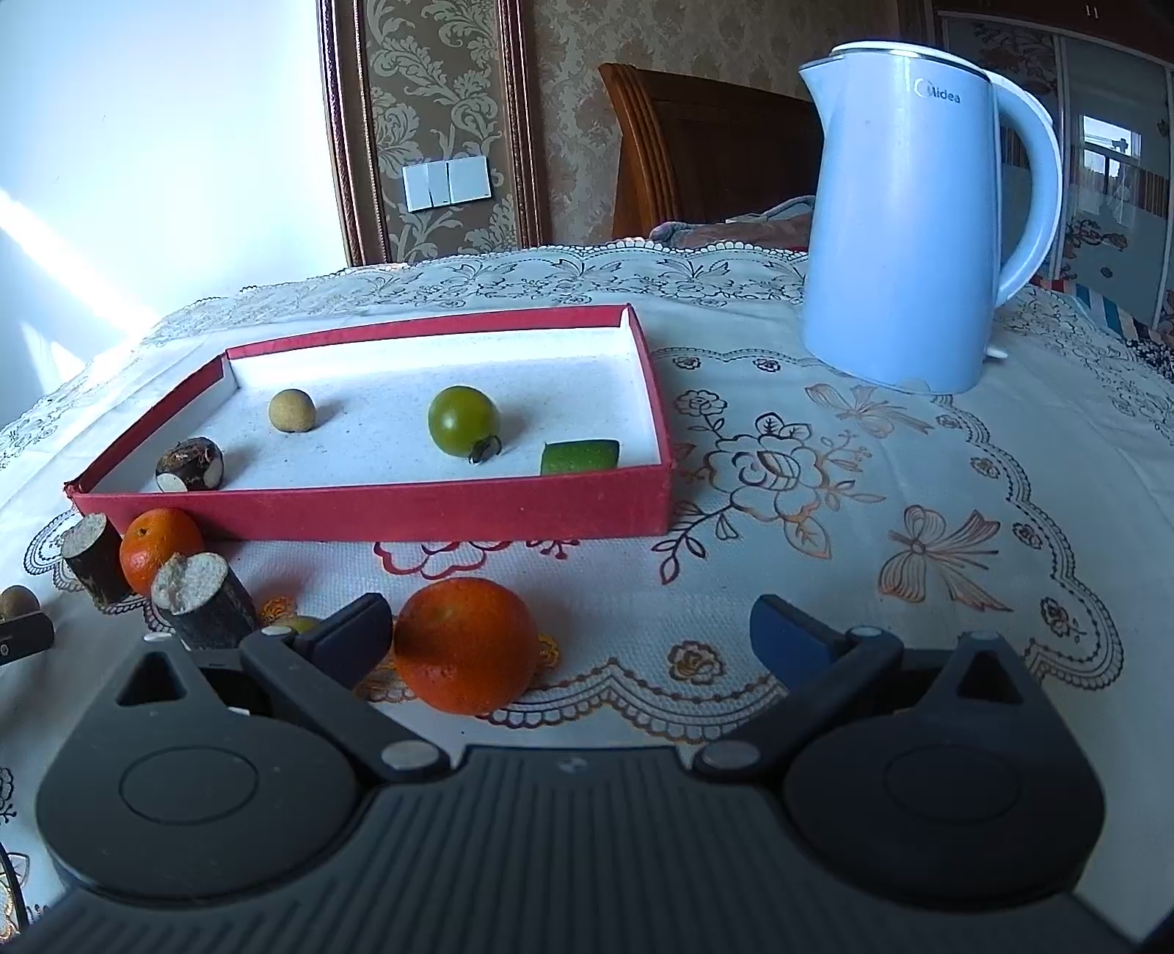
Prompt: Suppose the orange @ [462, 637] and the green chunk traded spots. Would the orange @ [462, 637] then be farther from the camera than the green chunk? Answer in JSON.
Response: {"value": "yes"}

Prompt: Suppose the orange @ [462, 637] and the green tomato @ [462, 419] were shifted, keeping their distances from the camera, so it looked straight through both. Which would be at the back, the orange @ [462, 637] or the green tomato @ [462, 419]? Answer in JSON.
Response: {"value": "the green tomato"}

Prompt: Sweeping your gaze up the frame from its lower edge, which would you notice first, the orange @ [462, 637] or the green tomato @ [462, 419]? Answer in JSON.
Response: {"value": "the orange"}

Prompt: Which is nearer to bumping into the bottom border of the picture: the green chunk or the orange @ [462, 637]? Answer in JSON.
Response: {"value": "the orange"}

